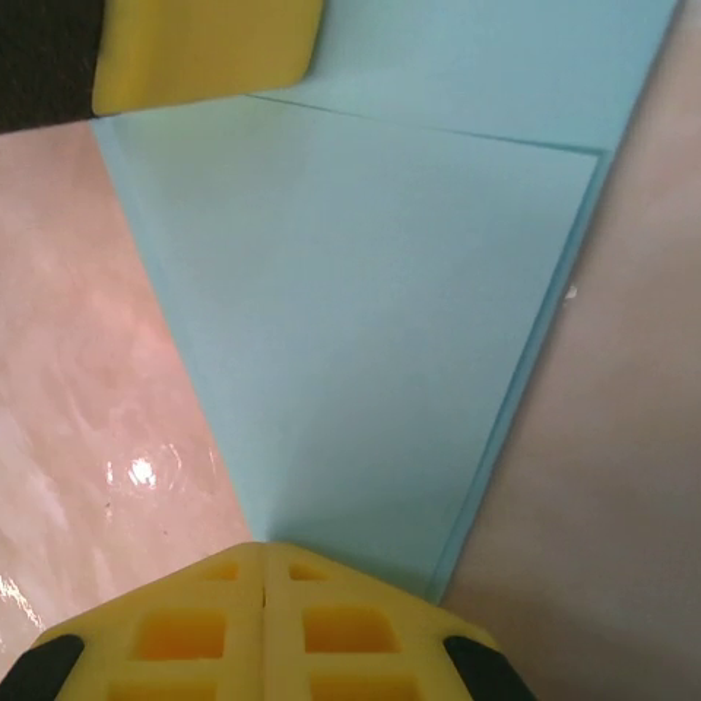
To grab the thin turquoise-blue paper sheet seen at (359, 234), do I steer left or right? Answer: right
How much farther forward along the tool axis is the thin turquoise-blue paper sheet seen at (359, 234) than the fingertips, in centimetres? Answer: 1.2 cm
